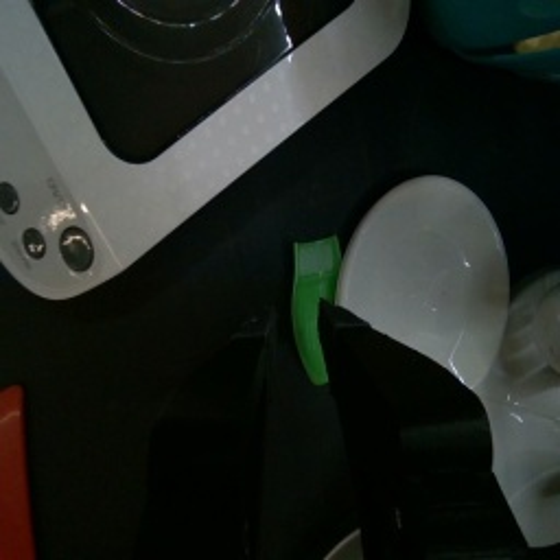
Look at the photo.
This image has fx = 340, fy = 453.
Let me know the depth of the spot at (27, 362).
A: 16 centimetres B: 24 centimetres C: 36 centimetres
A
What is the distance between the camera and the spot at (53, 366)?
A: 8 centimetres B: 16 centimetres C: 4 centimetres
B
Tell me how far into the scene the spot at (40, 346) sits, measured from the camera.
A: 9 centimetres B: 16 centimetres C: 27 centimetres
B
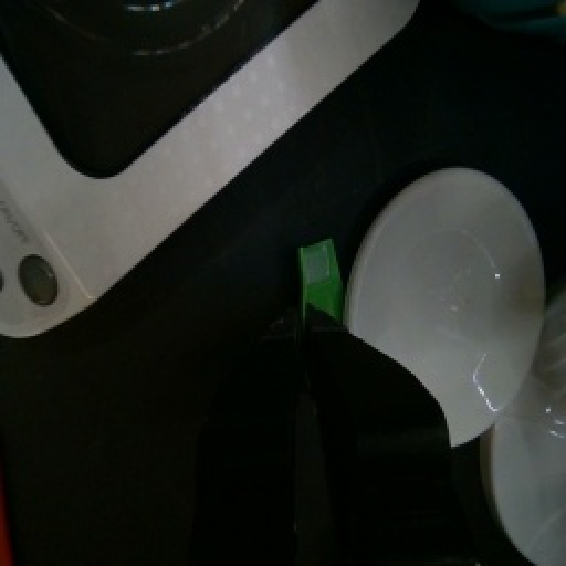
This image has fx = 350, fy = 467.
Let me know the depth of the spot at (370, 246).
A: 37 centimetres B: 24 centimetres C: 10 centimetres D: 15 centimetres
D
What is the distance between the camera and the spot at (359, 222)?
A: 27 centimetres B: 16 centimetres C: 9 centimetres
B
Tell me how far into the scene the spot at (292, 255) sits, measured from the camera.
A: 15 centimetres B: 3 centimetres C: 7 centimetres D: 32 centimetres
A
